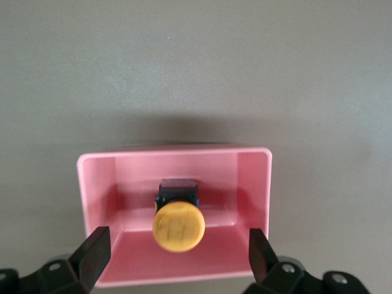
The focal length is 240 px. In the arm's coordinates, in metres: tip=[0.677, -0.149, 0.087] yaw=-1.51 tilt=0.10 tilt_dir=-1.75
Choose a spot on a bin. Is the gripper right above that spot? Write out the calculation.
Bin: at (252, 184)
Going straight down, the gripper lands at: (181, 229)
Gap right in the picture ≈ 0.067 m
Gap up in the picture ≈ 0.018 m
Picture right, in the arm's axes = (cos(yaw), sin(yaw)) = (cos(-1.51), sin(-1.51)) = (0.061, -0.998)
Picture up, in the arm's axes = (-sin(yaw), cos(yaw)) = (0.998, 0.061)
Move = gap right × picture right + gap up × picture up = 0.067 × (0.061, -0.998) + 0.018 × (0.998, 0.061) = (0.022, -0.066) m
Goal = tip + move = (0.677, -0.149) + (0.022, -0.066) = (0.699, -0.215) m
Distance to move = √(0.022² + (-0.066)²) = 0.070 m
Lined up (within 0.02 m)? 0.070 ≥ 0.02, so no
